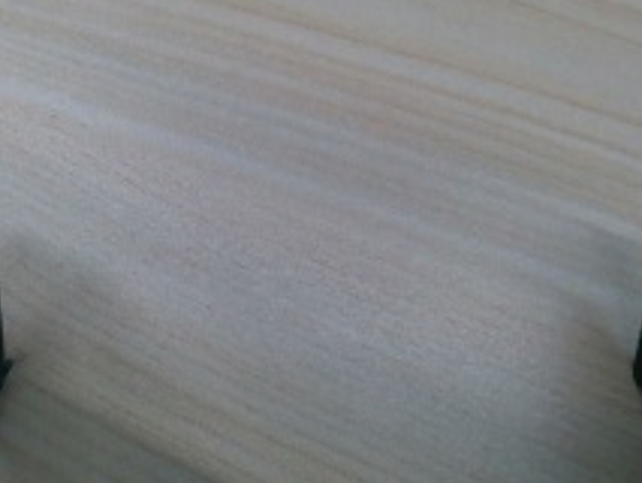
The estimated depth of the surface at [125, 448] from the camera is 9.3 cm.
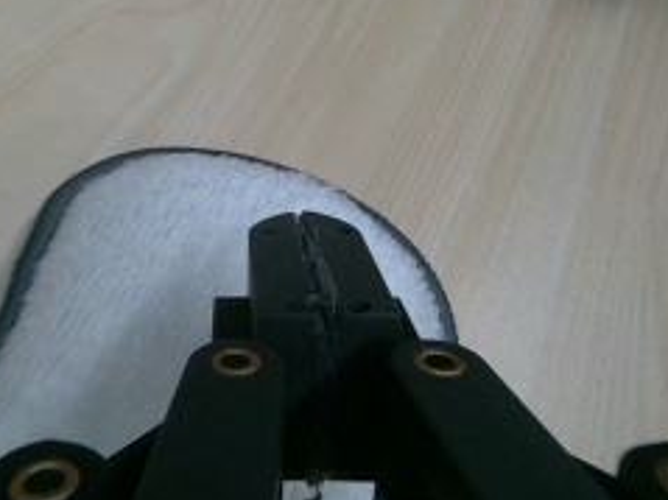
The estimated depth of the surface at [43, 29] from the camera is 16.0 cm.
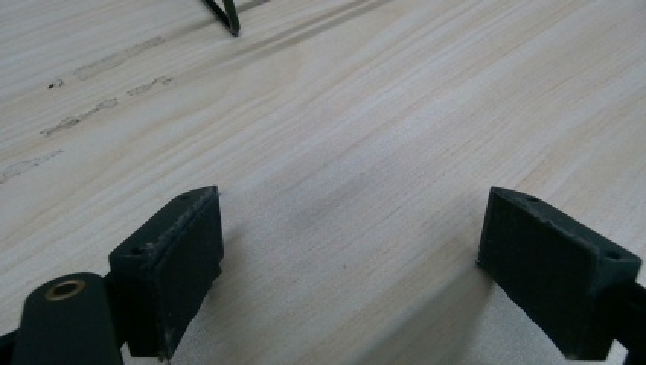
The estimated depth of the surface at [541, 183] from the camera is 11.6 cm.
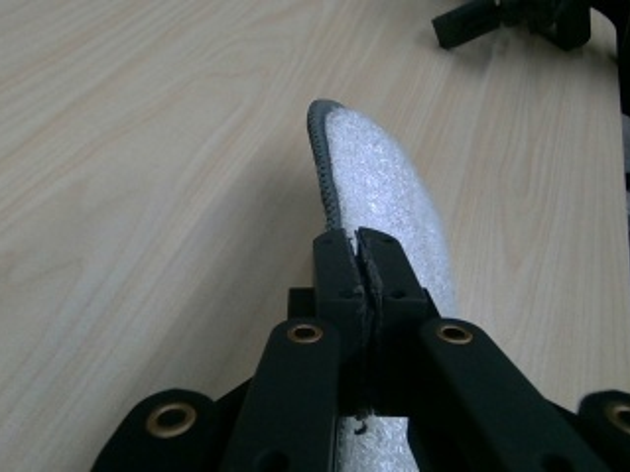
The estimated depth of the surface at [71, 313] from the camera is 14.7 cm.
